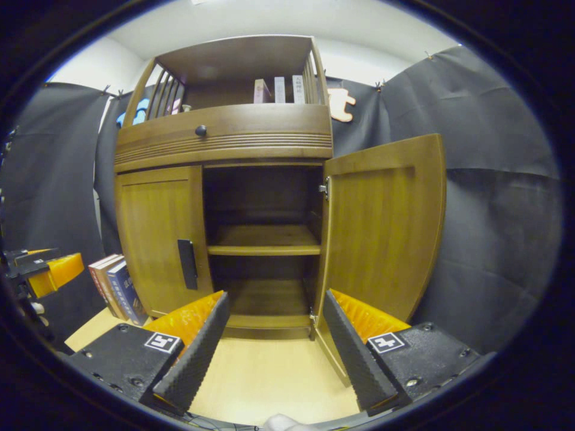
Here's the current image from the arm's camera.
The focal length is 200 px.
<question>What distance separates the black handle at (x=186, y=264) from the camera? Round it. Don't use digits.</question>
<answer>Fifteen inches.</answer>
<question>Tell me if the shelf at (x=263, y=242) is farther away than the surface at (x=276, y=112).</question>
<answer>Yes.</answer>
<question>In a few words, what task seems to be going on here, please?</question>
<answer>Opening or closing a cabinet</answer>
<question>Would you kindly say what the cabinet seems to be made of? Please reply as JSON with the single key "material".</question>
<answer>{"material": "wood"}</answer>
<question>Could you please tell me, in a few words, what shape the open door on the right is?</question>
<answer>A roughly rectangular panel</answer>
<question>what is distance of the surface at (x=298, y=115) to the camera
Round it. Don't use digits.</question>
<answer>Fifteen inches.</answer>
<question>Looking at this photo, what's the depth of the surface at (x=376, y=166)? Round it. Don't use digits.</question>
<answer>Nine inches.</answer>
